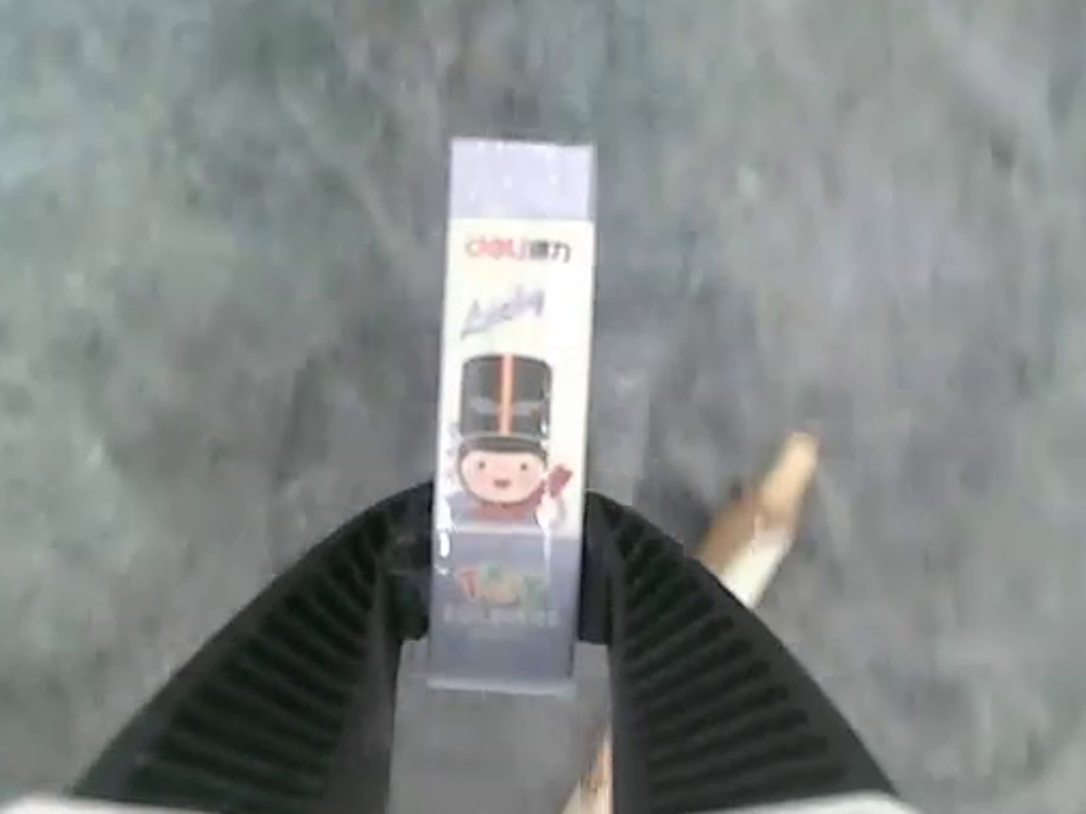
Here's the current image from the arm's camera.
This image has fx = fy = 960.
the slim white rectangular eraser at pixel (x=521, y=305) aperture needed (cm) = 1.9
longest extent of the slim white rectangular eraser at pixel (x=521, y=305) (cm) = 6.8
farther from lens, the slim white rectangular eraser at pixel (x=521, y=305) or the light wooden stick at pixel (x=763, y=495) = light wooden stick
